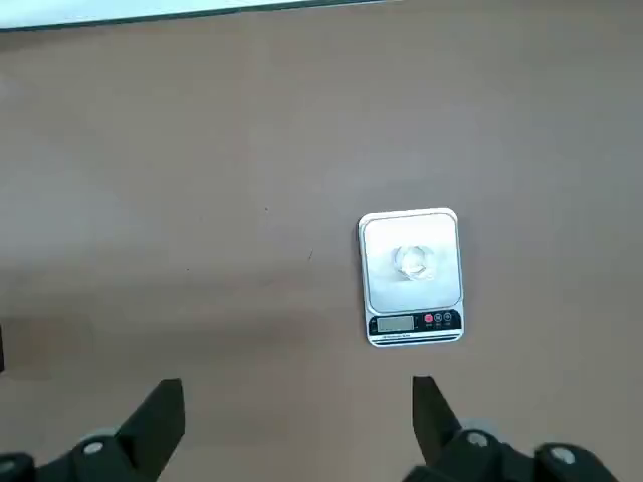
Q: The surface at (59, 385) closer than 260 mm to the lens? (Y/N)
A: N.
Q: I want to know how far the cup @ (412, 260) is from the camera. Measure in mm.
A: 569 mm.
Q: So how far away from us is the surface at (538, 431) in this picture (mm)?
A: 605 mm.
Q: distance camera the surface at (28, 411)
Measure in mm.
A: 621 mm.
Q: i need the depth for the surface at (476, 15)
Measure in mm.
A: 581 mm.
